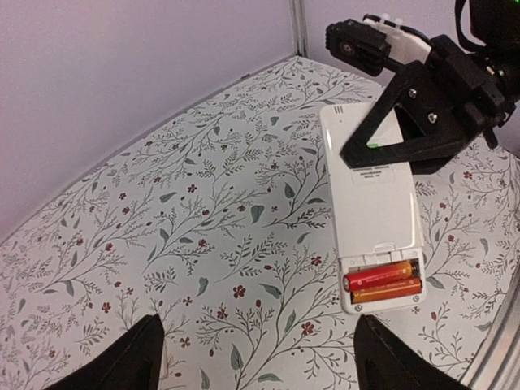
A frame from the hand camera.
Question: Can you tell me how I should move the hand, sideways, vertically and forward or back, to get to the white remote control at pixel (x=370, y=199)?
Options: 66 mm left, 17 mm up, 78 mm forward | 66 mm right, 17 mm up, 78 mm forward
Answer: 66 mm right, 17 mm up, 78 mm forward

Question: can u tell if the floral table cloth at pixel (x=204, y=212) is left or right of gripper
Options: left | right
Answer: left

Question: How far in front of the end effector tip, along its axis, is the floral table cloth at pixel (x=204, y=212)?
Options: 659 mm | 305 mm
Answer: 305 mm

